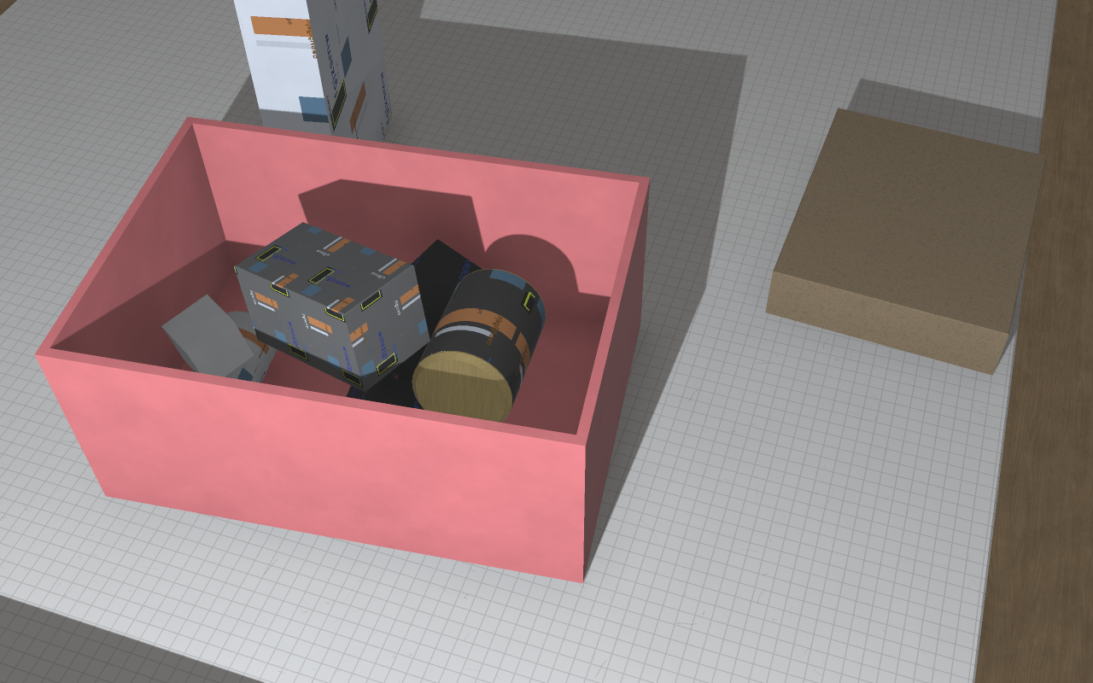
### Of the two, the box near (910,240) and the spot at (530,295), which is closest to the camera?
The spot at (530,295)

### Compute the depth of the block near (207,339) in camera coordinates. A rough figure will do.
~37 inches

### Distance from the spot at (883,30) to the spot at (417,343)? A rough figure will do.
~30 inches

### Are the camera and the spot at (450,399) separated by more than 70 inches? Answer yes or no.
No

### The can near (481,347) and the spot at (252,178): which is further from the camera?
The spot at (252,178)

### Which sits in front relative to the camera, the spot at (417,343) or the spot at (763,242)?
The spot at (417,343)

